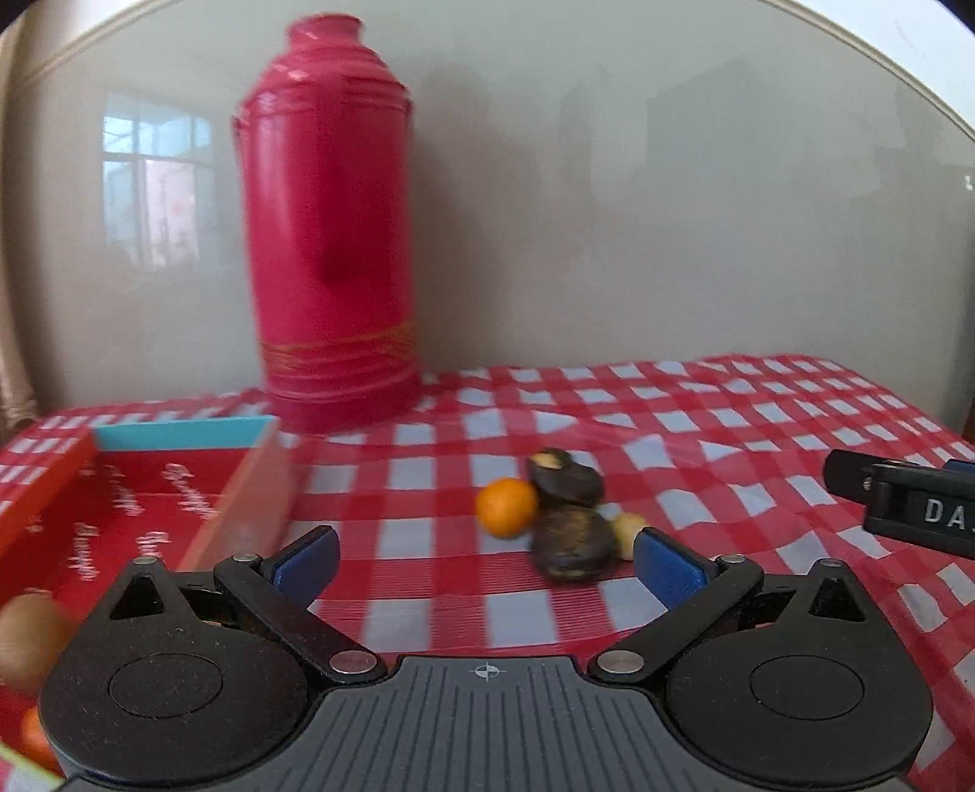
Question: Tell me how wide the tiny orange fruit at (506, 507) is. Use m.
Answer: The tiny orange fruit at (506, 507) is approximately 0.033 metres in width.

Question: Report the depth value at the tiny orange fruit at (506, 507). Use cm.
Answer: Seen from the camera, the tiny orange fruit at (506, 507) lies at a depth of 22.8 centimetres.

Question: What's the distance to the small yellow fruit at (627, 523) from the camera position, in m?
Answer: The distance between the lens and the small yellow fruit at (627, 523) is 0.211 metres.

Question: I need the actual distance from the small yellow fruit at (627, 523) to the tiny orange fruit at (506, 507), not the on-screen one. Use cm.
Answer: The tiny orange fruit at (506, 507) lies at a distance from the small yellow fruit at (627, 523) of about 6.2 centimetres.

